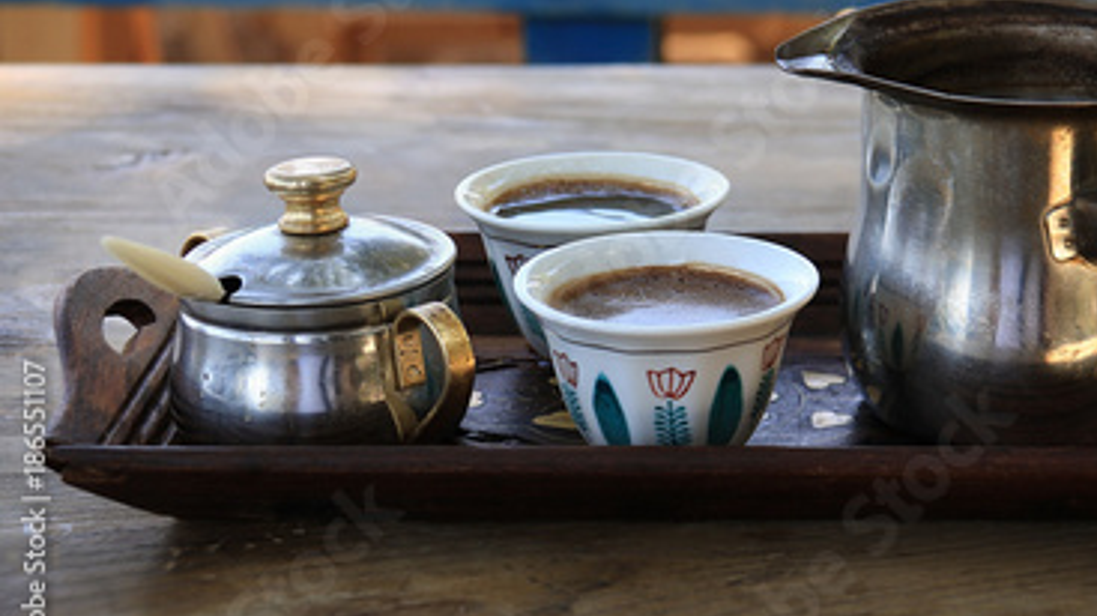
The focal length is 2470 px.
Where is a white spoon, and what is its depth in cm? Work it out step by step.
Position in the image: (165, 270)
Endpoints: (103, 240), (222, 297)
Size in pixels = sqrt((222 - 103)**2 + (297 - 240)**2) = 132 px
Physical size ~ 2.9 cm
Depth = focal length * physical size / size in pixels = 2470 * 2.9 / 132 = 54.3 cm
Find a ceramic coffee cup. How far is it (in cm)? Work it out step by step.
Position in the image: (668, 333)
Endpoints: (545, 333), (787, 330)
Size in pixels = sqrt((787 - 545)**2 + (333 - 330)**2) = 242 px
Physical size ~ 5.4 cm
Depth = focal length * physical size / size in pixels = 2470 * 5.4 / 242 = 55.1 cm
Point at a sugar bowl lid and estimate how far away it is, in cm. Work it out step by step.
Position in the image: (324, 246)
Endpoints: (189, 255), (455, 246)
Size in pixels = sqrt((455 - 189)**2 + (255 - 246)**2) = 266 px
Physical size ~ 6.0 cm
Depth = focal length * physical size / size in pixels = 2470 * 6.0 / 266 = 55.7 cm
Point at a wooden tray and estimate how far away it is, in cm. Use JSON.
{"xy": [757, 476], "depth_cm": 53.3}
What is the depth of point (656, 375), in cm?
54.1
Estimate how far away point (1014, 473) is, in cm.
53.2
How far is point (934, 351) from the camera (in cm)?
55.5
